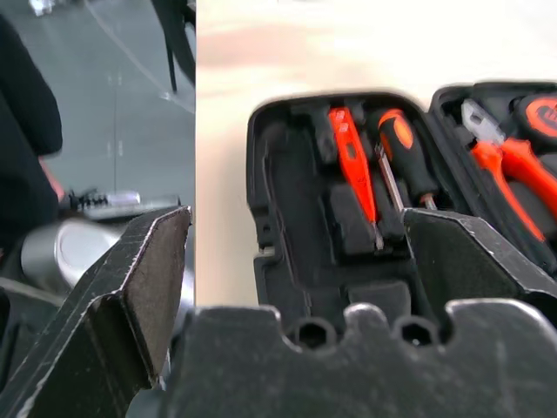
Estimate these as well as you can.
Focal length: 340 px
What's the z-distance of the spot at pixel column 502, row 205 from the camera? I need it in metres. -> The depth is 0.22 m.
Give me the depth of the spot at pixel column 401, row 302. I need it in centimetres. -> Approximately 19 cm.
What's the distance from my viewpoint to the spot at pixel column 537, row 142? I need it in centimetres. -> Its depth is about 26 cm.
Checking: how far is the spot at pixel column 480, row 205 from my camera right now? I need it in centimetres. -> Looks like 22 cm.
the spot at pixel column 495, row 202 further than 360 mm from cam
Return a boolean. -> false
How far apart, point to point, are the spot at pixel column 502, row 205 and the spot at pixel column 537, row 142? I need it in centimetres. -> ~8 cm
